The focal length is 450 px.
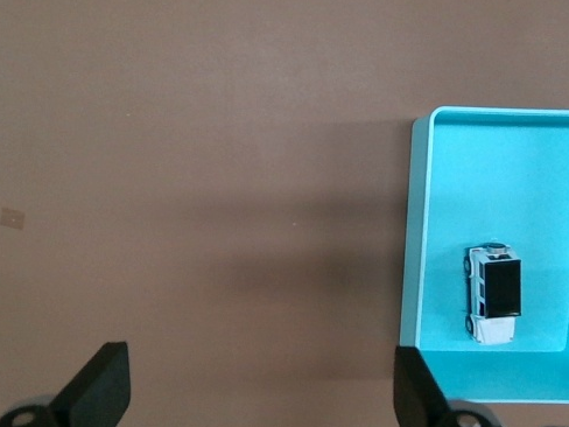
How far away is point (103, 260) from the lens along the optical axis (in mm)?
575

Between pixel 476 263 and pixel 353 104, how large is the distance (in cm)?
24.0

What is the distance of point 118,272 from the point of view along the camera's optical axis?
22.73 inches

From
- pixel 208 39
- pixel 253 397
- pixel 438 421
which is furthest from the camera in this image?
pixel 253 397

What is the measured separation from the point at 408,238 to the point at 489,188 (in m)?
0.119

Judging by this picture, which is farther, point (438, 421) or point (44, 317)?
point (44, 317)

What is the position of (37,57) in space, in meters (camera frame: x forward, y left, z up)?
(0.531, 0.293, 0.185)

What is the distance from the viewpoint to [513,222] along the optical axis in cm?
55.6

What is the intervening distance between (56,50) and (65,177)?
151 millimetres

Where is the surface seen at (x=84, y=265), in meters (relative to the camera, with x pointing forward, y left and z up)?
(0.577, 0.252, -0.065)

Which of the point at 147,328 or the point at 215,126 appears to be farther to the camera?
the point at 147,328

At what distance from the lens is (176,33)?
523 mm

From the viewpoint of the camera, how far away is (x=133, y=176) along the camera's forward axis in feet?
1.819

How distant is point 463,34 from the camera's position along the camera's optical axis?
0.516 meters

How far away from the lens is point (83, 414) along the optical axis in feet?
0.397

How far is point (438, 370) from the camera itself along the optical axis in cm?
54.9

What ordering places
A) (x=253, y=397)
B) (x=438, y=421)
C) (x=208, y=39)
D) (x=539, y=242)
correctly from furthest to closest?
(x=253, y=397) → (x=539, y=242) → (x=208, y=39) → (x=438, y=421)

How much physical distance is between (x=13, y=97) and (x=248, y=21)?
297 millimetres

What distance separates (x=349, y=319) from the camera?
58.3cm

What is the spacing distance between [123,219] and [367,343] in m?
0.348

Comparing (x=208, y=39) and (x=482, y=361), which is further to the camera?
(x=482, y=361)

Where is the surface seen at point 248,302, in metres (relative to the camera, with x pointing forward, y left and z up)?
(0.581, 0.045, -0.113)

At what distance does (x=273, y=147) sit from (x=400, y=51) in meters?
0.188
